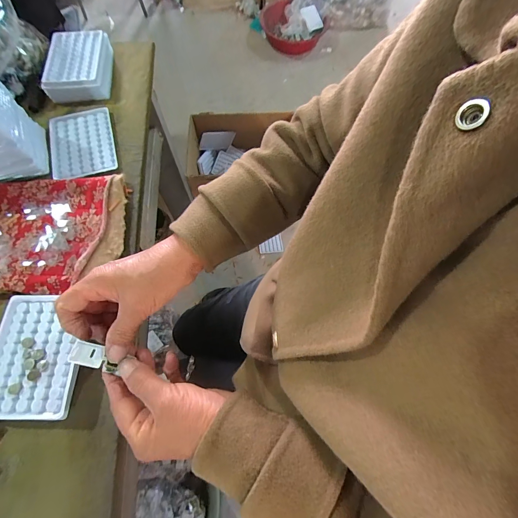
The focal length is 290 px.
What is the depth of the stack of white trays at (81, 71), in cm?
49.8
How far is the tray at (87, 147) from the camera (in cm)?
46.0
